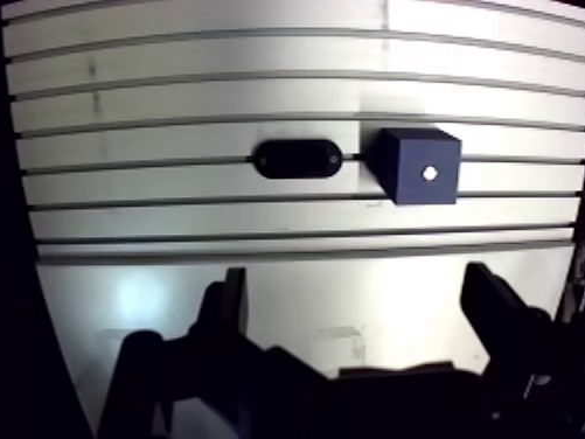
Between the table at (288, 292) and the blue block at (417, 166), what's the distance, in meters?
0.239 m
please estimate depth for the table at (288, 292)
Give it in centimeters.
58.9 cm
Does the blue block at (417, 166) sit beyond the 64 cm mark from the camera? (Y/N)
N
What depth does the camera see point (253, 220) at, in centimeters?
55.7 cm
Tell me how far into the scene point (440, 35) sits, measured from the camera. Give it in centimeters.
49.1 cm
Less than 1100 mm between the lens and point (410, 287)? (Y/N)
Y
